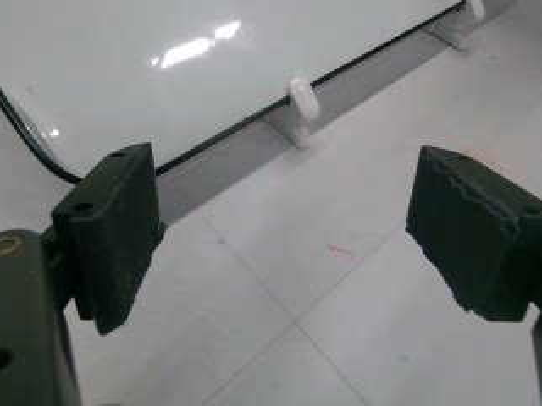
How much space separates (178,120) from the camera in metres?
0.157

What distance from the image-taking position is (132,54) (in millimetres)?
147

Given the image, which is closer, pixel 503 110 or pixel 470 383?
pixel 470 383

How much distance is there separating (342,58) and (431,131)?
75 millimetres

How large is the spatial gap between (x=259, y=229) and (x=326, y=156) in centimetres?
6.2

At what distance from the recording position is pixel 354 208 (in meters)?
0.194

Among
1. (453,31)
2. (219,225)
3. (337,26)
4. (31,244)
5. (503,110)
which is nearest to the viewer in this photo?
(31,244)

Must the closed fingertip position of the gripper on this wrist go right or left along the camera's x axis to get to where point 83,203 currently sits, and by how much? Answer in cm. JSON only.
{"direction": "left", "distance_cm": 4.2}

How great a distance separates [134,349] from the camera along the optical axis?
14.4 centimetres

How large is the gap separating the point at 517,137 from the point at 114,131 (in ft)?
0.794

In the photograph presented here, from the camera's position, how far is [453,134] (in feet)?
0.764

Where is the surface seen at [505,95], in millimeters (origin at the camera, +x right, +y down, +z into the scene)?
(166, -76, 262)

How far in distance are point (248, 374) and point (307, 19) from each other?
0.563 ft

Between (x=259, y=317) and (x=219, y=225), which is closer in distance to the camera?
(x=259, y=317)

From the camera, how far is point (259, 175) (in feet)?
0.646

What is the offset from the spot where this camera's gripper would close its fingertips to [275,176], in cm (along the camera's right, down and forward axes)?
(0.0, -1.0, 9.0)

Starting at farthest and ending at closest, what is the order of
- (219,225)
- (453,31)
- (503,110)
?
(453,31)
(503,110)
(219,225)

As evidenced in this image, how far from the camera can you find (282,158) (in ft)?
0.674

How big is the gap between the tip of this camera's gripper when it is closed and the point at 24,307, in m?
0.069

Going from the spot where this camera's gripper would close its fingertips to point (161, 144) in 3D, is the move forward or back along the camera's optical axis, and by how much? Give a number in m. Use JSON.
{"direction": "forward", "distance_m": 0.046}

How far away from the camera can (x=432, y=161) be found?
0.096 m

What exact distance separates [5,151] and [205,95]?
0.364 feet

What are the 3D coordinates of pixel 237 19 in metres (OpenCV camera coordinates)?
(-0.016, -0.085, 0.170)

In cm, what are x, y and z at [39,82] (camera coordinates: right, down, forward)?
(-8.4, -4.4, 13.1)

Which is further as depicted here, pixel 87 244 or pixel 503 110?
pixel 503 110

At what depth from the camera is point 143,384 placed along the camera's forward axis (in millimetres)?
137

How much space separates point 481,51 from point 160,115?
0.262 m
